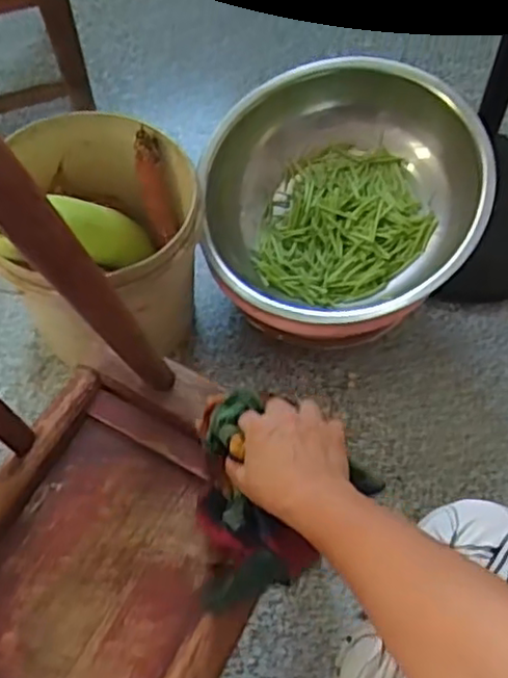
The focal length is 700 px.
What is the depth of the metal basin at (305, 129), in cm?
90.2
